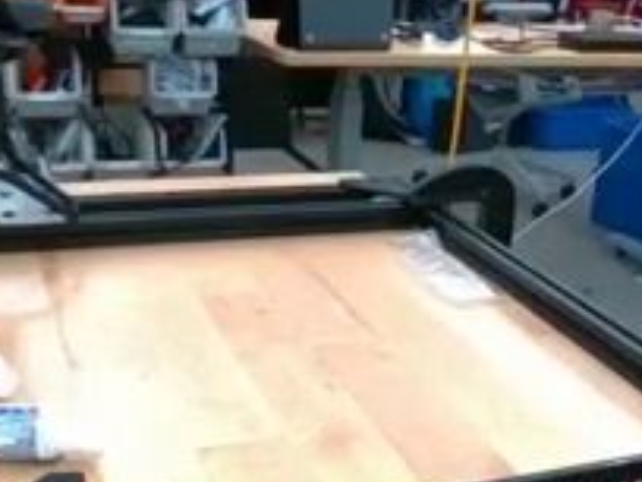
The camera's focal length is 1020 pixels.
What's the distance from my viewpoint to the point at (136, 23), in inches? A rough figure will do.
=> 91 inches
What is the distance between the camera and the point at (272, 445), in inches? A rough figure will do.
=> 19 inches
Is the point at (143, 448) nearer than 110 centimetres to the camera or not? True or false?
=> True
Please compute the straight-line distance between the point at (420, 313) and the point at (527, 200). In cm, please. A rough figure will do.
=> 331 centimetres
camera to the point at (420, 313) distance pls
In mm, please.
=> 645 millimetres
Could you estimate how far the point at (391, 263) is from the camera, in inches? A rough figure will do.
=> 29 inches
